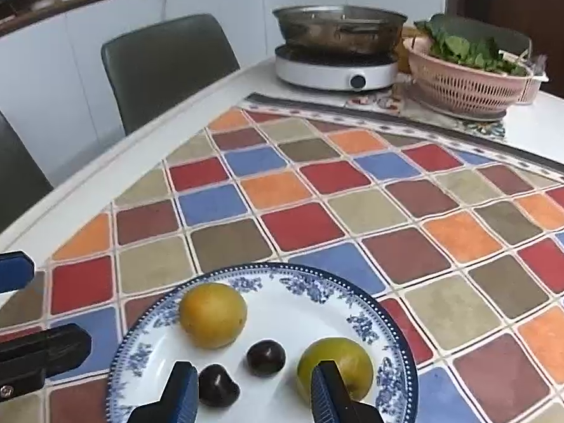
What's the minimum gripper opening that fits around the yellow fruit seen at column 211, row 310? Give it in centimetres. Digits only.

4.7

What distance separates the pot seen at column 331, row 28 from the camera? Give it in centimetres. Digits only.

57.2

